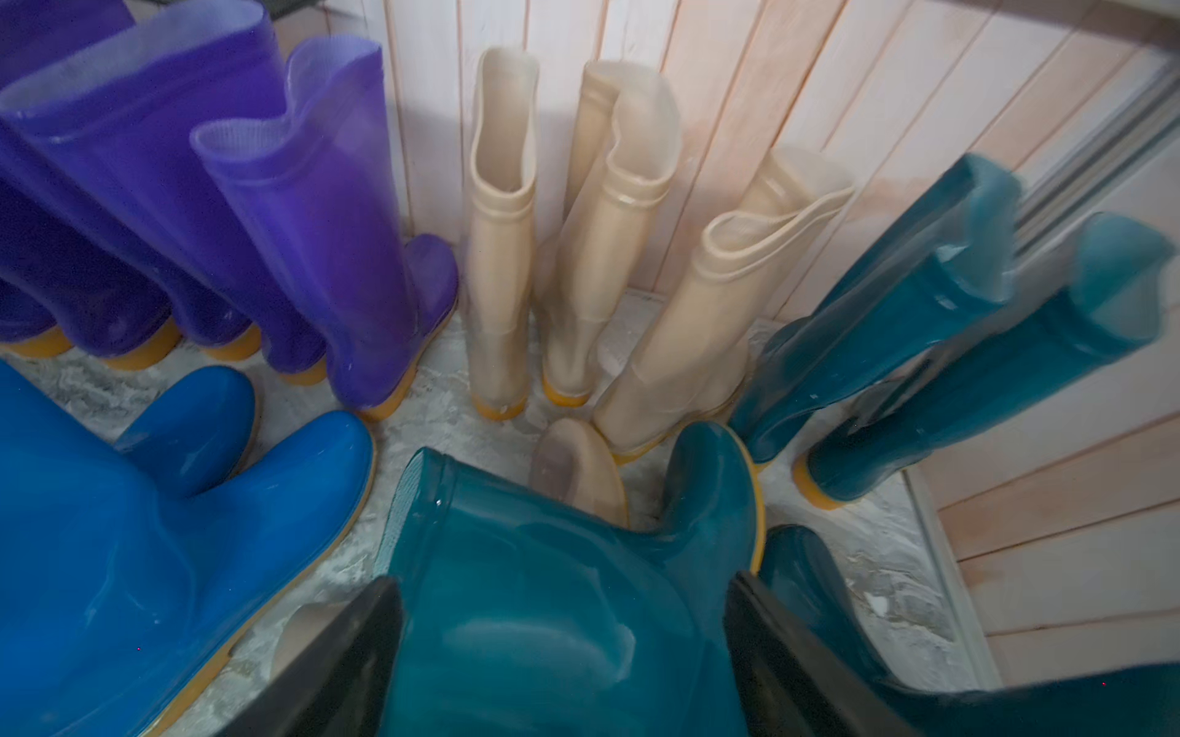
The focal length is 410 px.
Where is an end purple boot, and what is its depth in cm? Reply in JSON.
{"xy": [300, 170], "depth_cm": 21.8}
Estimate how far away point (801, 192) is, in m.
0.260
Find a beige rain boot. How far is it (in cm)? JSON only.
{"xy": [678, 382], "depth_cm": 31.4}
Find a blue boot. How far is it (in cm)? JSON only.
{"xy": [928, 280], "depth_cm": 23.1}
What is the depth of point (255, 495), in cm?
30.4
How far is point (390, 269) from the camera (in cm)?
32.4
